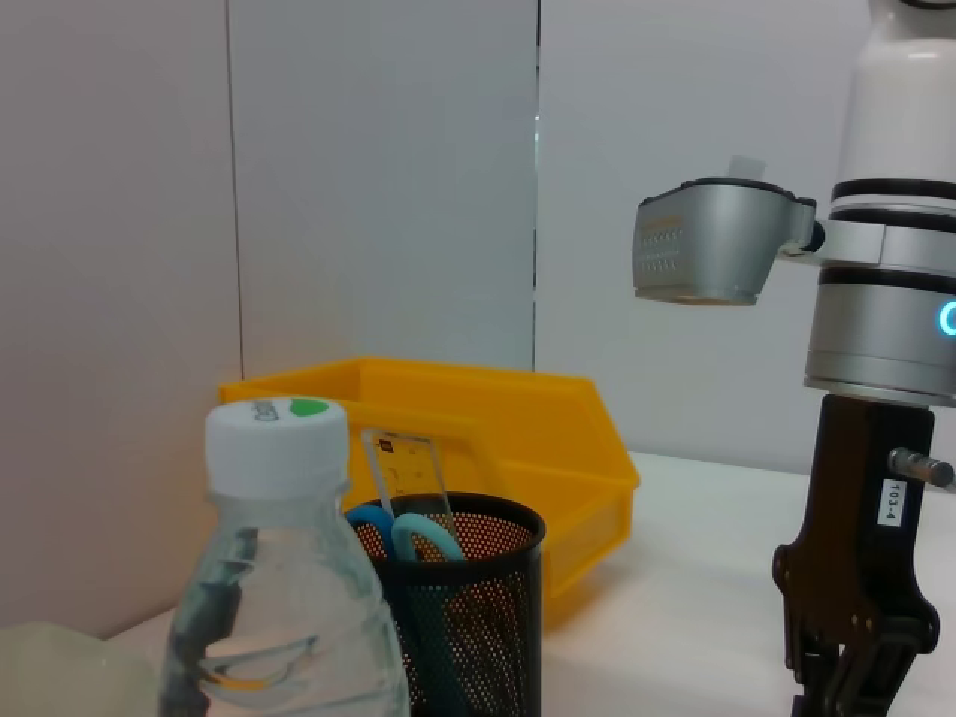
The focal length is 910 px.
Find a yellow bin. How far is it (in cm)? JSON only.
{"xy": [532, 439], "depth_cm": 58.8}
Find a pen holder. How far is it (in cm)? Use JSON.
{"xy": [466, 616], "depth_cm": 32.1}
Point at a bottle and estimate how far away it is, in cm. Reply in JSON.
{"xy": [284, 631], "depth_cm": 19.5}
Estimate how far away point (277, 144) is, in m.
0.575
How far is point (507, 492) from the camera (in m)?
0.458
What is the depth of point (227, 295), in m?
0.548
